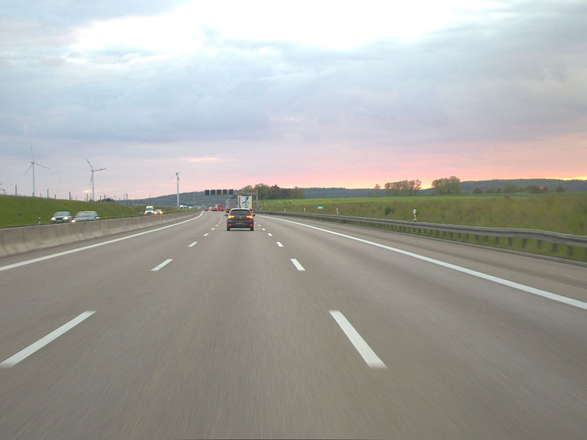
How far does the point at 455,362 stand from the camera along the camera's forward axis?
12.6 metres

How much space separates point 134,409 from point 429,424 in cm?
223

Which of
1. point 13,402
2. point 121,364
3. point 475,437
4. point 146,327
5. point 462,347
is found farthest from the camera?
point 146,327

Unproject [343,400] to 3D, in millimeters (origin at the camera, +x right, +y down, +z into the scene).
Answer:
(398, 1435, 10069)

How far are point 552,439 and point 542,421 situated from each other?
0.64 meters

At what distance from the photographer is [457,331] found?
15.8 metres

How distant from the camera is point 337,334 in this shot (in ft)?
49.7

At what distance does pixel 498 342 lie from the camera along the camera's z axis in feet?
47.6

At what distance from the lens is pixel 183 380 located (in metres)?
11.2

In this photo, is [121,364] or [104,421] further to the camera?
[121,364]

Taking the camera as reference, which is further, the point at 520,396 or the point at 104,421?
the point at 520,396

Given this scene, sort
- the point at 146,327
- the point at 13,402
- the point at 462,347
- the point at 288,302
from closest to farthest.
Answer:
the point at 13,402, the point at 462,347, the point at 146,327, the point at 288,302

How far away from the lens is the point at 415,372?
38.7 ft

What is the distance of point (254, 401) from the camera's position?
10.0m

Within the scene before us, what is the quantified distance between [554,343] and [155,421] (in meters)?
6.75

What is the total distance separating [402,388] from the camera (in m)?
10.7

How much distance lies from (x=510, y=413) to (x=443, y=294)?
42.4 feet

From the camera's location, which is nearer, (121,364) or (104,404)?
(104,404)

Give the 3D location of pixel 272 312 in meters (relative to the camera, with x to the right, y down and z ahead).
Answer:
(-0.31, 1.34, 18.40)

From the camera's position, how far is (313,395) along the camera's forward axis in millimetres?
10325

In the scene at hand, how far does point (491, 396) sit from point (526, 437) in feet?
6.11

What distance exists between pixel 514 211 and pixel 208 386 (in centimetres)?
4826

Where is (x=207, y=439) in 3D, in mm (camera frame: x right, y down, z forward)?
(-575, 1449, 8364)
